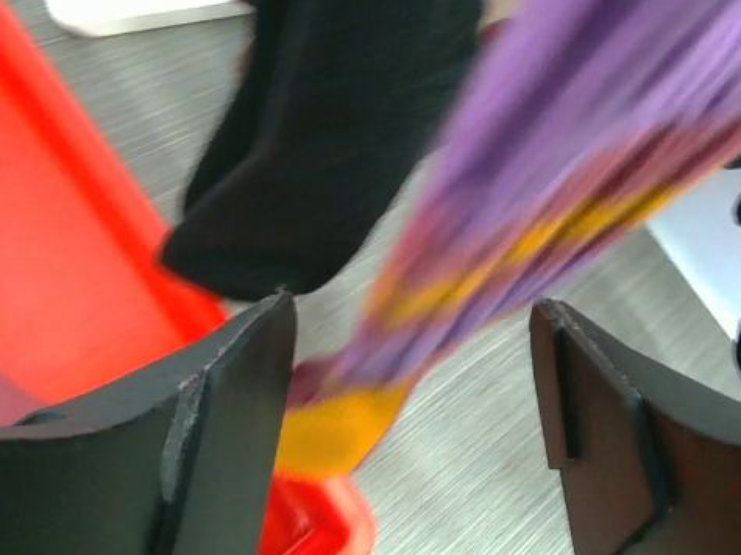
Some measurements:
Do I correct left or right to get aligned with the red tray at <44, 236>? I'd say left.
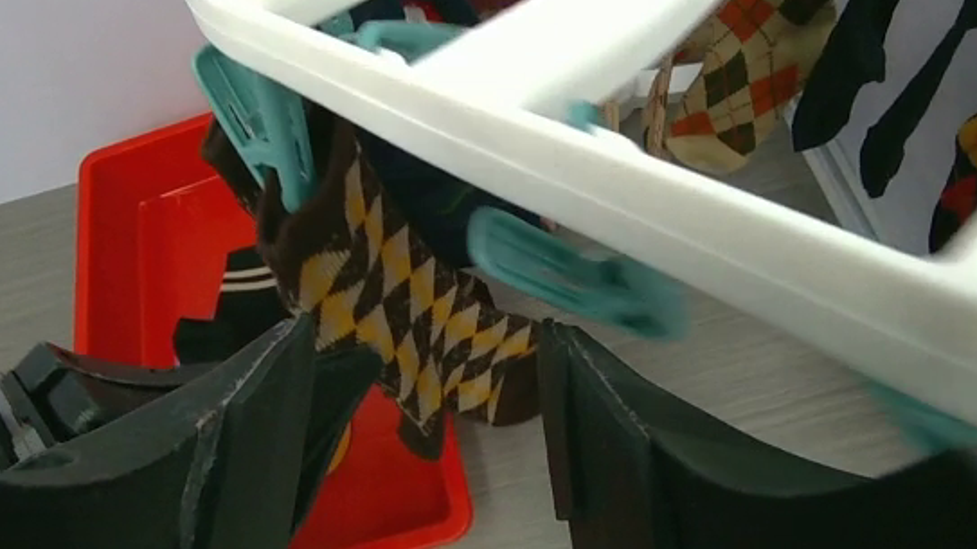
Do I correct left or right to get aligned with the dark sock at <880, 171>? I'd say right.
